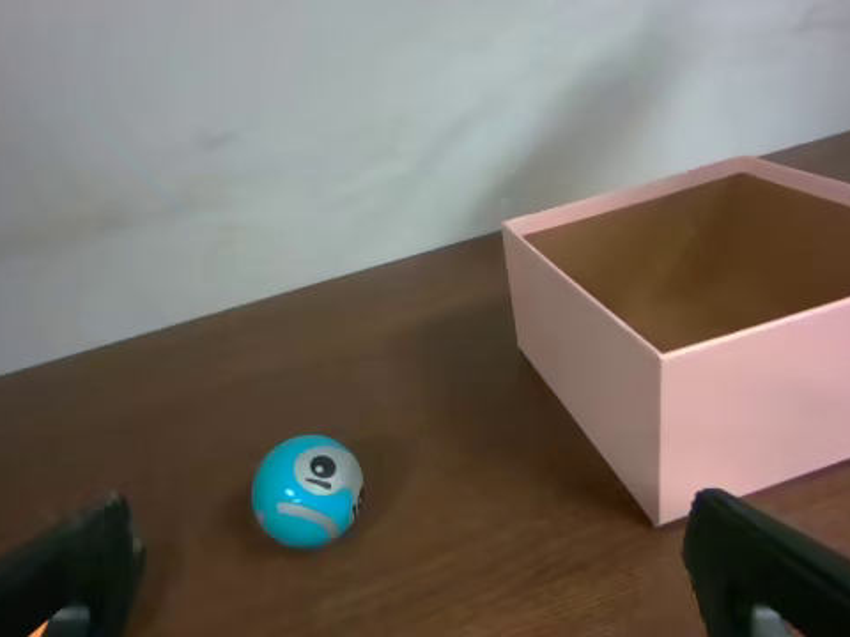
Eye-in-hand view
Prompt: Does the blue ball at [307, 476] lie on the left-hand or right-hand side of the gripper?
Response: left

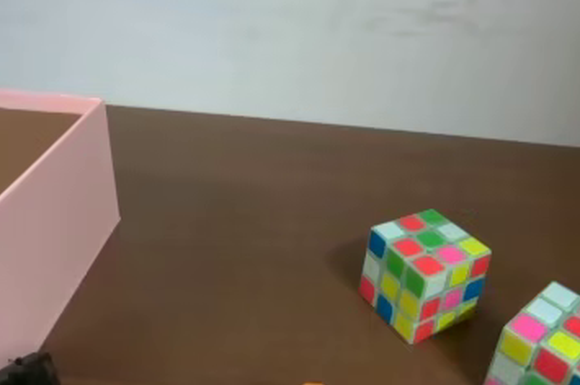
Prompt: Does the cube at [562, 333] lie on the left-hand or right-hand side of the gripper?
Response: right

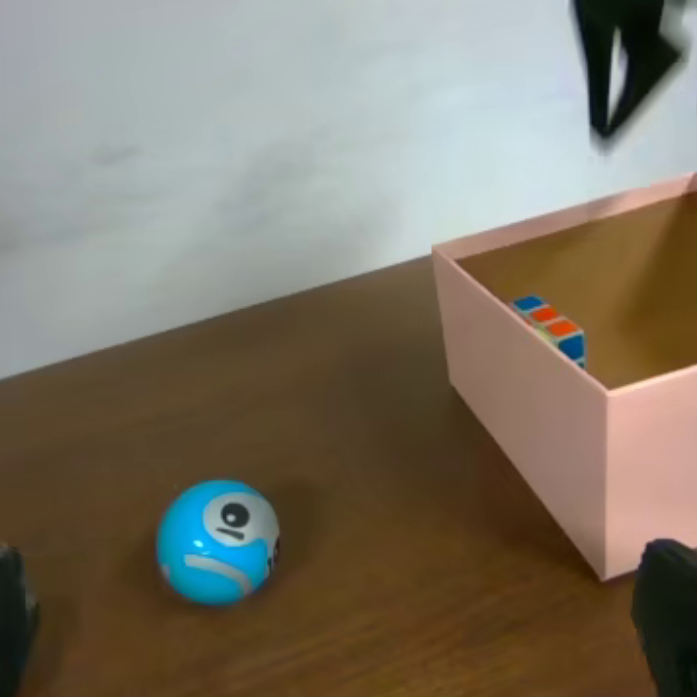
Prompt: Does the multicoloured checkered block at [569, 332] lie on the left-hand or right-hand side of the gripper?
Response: right

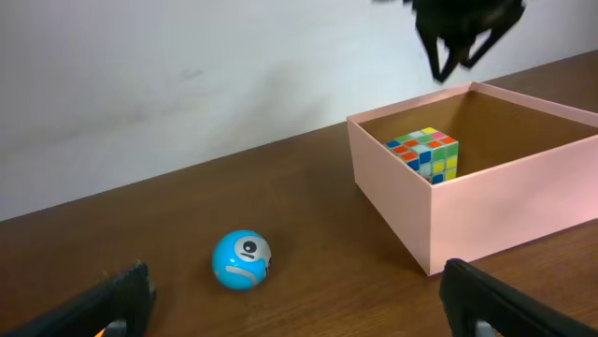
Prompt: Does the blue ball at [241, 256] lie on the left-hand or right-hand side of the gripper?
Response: left

